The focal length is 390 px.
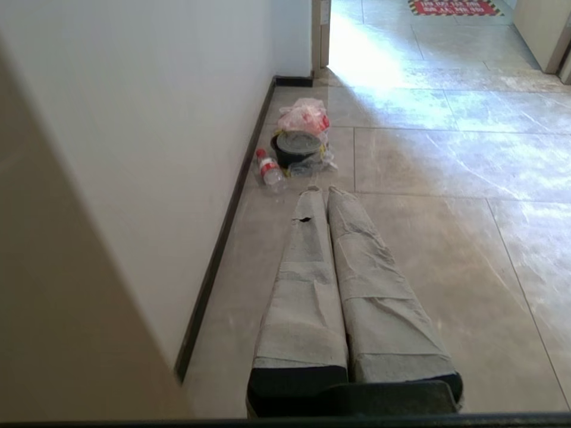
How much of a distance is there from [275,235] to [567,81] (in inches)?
63.35

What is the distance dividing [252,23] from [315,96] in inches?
20.11

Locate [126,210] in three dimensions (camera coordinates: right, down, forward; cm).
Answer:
(-23.0, -0.5, 56.5)

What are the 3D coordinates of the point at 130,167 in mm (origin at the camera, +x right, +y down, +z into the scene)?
(-226, -67, 571)

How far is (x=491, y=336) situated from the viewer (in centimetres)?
83.8

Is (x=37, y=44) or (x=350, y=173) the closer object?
(x=37, y=44)

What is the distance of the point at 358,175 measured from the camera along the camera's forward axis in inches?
50.87

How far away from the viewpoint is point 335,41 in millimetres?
2281

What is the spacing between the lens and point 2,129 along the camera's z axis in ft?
0.50

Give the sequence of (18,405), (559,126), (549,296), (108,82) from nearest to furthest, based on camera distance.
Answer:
(18,405) → (108,82) → (549,296) → (559,126)

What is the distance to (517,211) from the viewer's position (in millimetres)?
1134

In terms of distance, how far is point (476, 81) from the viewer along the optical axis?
1812mm

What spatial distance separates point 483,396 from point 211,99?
86.3 centimetres

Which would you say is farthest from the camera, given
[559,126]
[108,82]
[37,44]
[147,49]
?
[559,126]

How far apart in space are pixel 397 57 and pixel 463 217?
1262mm

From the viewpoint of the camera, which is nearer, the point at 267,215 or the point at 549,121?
the point at 267,215

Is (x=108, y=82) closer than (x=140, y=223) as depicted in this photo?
Yes

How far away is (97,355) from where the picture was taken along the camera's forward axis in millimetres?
227

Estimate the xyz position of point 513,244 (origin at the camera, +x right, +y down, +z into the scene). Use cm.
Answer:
(61.7, 8.4, 103.7)

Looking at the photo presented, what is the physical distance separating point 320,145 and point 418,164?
0.34 m

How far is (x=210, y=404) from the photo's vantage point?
754mm

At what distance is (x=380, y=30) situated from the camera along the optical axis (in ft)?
7.90

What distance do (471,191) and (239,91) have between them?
2.585 feet
